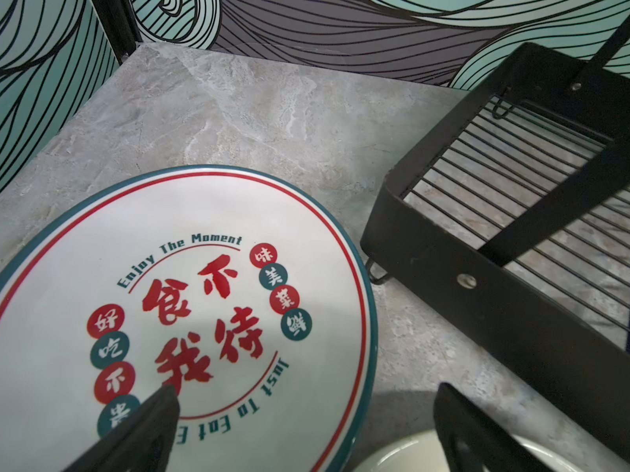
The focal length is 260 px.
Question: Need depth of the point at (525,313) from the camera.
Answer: 11.9 centimetres

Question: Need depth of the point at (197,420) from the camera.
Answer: 12.4 centimetres

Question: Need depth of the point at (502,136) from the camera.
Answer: 29.5 centimetres

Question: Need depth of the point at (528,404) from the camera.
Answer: 15.3 centimetres

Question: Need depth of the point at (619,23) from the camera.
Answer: 33.5 centimetres

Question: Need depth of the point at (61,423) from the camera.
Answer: 11.4 centimetres

